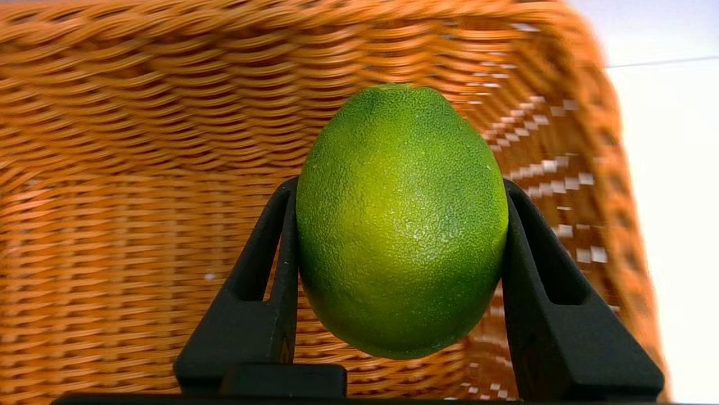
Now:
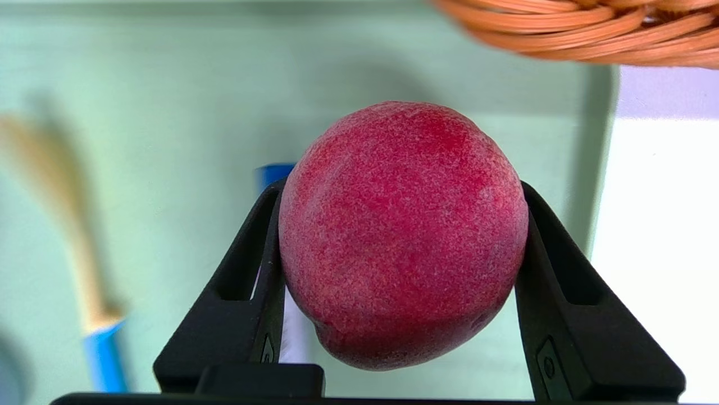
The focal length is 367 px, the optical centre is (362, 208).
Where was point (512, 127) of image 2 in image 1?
out of view
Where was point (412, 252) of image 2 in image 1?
moved
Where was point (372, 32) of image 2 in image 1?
out of view
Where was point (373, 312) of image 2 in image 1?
moved
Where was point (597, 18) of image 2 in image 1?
out of view
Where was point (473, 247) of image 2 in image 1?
moved
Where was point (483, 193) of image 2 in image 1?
moved
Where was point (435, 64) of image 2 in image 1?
out of view
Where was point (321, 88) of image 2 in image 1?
out of view
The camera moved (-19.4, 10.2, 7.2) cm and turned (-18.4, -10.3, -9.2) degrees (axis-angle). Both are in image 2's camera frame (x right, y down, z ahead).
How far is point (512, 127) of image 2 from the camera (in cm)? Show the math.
In image 1: out of view, so can't triangulate
Depth by eye ~ 15.7 cm
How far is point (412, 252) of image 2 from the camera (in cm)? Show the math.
In image 1: it moved, so can't triangulate
Depth by eye ~ 8.6 cm
